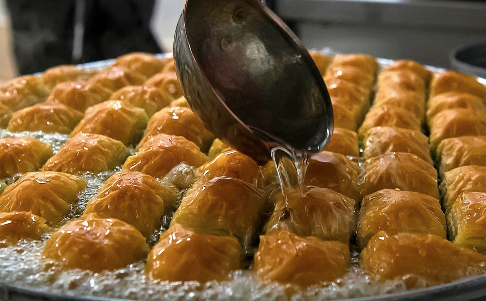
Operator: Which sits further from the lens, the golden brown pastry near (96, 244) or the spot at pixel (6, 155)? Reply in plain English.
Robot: Of the spot at pixel (6, 155) and the golden brown pastry near (96, 244), the more remote from the camera is the spot at pixel (6, 155).
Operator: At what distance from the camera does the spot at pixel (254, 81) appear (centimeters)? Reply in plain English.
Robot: The distance from the camera to the spot at pixel (254, 81) is 43.0 cm.
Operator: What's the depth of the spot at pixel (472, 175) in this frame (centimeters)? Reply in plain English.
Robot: The estimated depth of the spot at pixel (472, 175) from the camera is 40.7 cm.
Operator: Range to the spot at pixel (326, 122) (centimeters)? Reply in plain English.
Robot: Measured from the camera, the spot at pixel (326, 122) is 42.3 cm away.
